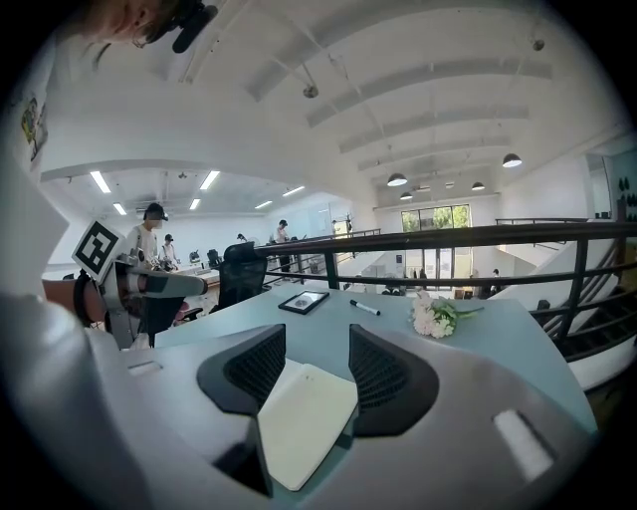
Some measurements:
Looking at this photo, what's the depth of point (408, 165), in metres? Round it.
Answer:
4.37 metres
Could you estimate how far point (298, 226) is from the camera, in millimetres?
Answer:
5757 millimetres
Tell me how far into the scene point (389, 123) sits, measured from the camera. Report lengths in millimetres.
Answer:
2793 millimetres
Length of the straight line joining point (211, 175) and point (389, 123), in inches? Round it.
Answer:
176 inches
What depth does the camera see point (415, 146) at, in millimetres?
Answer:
3440 millimetres
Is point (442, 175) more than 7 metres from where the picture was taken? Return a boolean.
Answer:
false
